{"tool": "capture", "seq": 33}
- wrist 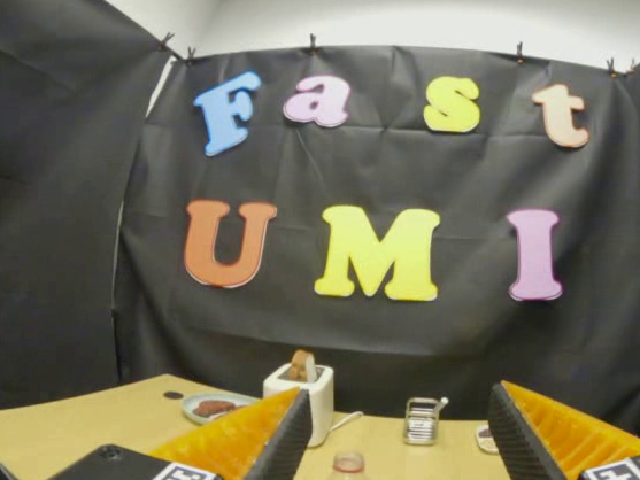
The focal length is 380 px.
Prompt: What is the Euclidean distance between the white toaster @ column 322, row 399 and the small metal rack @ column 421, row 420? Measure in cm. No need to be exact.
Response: approx. 22 cm

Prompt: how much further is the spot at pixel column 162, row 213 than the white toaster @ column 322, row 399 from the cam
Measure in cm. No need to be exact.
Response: approx. 59 cm

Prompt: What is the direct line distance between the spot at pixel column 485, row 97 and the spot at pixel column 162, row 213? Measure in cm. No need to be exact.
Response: approx. 122 cm

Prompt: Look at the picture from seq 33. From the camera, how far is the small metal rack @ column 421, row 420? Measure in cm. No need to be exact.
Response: approx. 70 cm

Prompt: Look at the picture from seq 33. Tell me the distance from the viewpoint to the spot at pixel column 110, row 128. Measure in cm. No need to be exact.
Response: approx. 123 cm

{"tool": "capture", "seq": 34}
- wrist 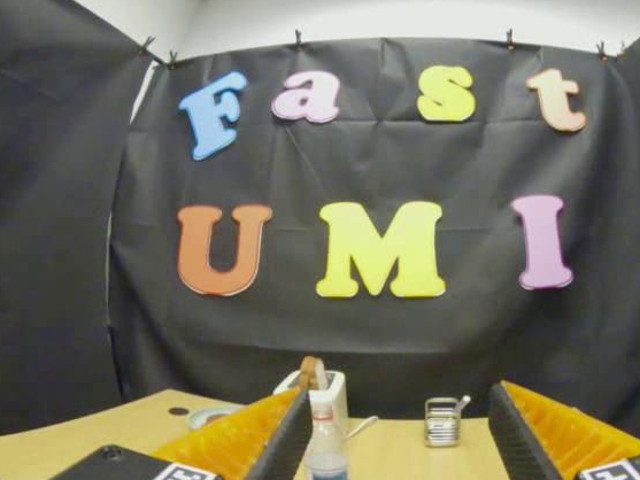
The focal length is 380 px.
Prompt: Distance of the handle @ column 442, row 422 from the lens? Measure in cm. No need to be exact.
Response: approx. 65 cm

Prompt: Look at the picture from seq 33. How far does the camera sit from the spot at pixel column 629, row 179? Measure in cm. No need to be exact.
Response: approx. 89 cm

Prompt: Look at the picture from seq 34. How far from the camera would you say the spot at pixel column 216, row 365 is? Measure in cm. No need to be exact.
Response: approx. 101 cm

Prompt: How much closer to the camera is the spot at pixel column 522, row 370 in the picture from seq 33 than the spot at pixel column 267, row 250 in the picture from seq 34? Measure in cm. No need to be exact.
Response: 22 cm

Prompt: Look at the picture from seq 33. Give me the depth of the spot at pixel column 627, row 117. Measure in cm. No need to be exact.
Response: approx. 93 cm

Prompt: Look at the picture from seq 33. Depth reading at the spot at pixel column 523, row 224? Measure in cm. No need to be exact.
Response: approx. 96 cm

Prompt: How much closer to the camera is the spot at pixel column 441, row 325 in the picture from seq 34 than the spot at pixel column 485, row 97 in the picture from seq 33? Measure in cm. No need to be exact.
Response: 23 cm

